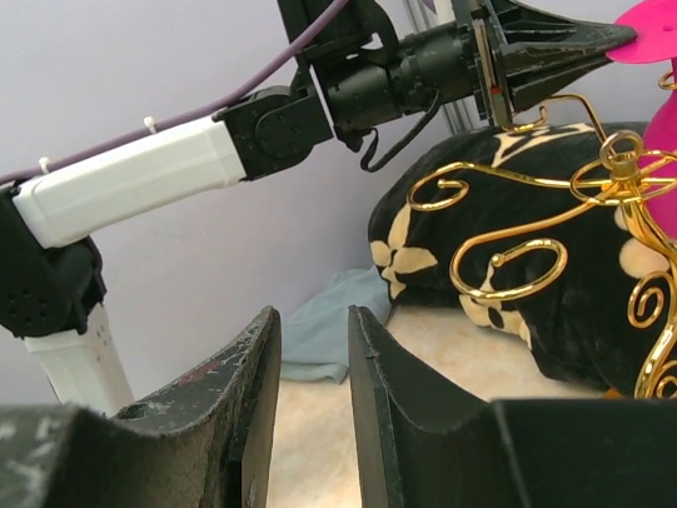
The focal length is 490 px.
Prompt: Give the depth of the surface at (498, 224) relative to the camera. [centimeters] Format: JSON
Response: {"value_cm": 58.1}

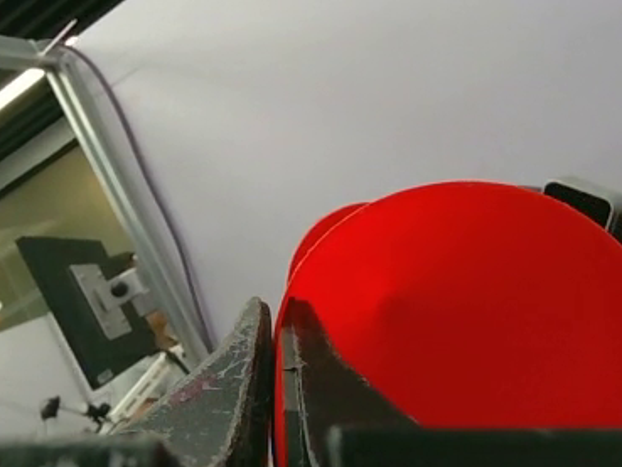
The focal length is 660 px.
Prompt: Give the depth of the surface at (214, 125) relative to the camera. [centimeters] Format: JSON
Response: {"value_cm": 88.3}

